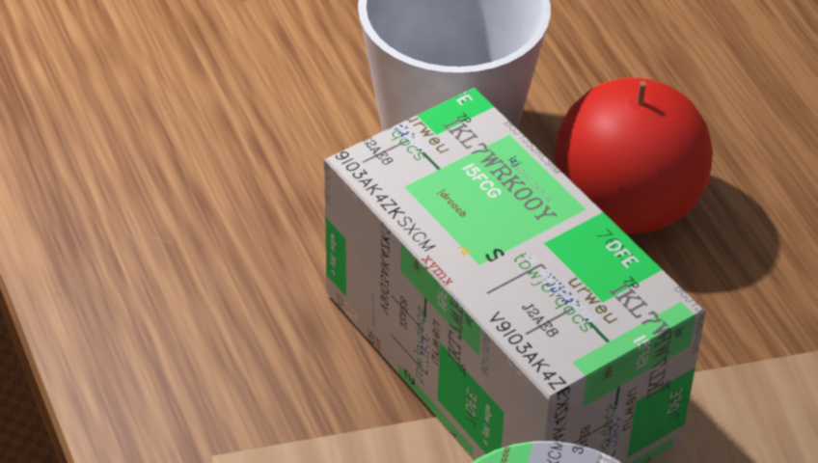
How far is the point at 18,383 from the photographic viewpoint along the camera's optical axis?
5.429 feet

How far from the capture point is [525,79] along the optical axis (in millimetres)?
815

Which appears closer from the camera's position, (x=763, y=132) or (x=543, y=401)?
(x=543, y=401)

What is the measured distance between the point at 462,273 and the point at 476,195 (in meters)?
0.04

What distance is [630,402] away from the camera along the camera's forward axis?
72.2cm

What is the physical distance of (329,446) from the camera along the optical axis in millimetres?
763

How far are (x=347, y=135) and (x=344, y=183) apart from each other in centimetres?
12.3

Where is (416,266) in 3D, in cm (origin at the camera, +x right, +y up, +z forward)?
(0.2, -1.2, 72.9)

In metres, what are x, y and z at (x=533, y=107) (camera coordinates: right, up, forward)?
(0.052, 0.052, 0.884)

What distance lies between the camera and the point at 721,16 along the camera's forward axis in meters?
0.93

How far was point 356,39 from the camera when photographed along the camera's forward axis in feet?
2.99

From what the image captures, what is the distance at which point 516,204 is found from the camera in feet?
2.44

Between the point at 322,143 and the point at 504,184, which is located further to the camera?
the point at 322,143

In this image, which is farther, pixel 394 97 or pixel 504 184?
pixel 394 97

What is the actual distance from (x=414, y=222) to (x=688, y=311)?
100 mm

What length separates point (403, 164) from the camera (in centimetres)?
75.5

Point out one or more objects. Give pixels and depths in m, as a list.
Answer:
- cup (451, 45): 0.865 m

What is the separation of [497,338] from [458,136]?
0.10 meters
